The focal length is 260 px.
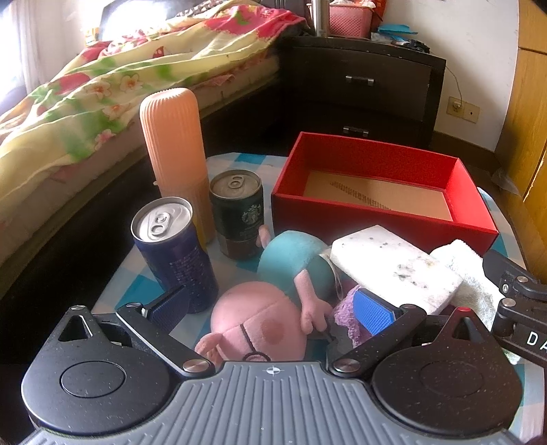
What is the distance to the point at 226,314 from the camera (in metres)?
0.179

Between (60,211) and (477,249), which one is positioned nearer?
(477,249)

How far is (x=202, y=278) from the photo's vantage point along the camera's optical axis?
0.220m

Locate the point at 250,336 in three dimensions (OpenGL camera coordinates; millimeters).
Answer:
(-15, -72, -165)

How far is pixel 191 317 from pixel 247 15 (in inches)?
38.22

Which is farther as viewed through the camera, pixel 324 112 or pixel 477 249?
pixel 324 112

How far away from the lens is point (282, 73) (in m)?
0.764

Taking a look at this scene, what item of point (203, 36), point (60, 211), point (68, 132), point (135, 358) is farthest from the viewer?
point (203, 36)

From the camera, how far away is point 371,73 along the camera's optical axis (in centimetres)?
63.9

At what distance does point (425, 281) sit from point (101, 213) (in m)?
0.413

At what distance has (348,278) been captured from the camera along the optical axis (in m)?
0.198

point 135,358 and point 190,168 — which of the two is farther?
point 190,168

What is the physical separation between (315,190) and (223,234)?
181 millimetres

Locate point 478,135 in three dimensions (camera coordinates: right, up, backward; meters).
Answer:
(0.998, 0.464, -0.870)

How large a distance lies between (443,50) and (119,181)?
4.160ft

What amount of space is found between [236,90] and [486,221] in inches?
24.00

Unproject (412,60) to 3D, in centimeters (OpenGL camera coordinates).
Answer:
(42.2, 51.5, -55.3)

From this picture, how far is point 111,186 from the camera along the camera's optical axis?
0.348 m

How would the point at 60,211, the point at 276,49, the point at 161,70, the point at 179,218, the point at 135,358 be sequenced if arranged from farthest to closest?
1. the point at 276,49
2. the point at 161,70
3. the point at 60,211
4. the point at 179,218
5. the point at 135,358

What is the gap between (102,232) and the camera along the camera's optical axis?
12.89 inches

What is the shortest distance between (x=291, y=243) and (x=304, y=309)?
59 mm

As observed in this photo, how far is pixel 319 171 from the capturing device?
16.79 inches

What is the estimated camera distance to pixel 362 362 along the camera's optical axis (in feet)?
0.200
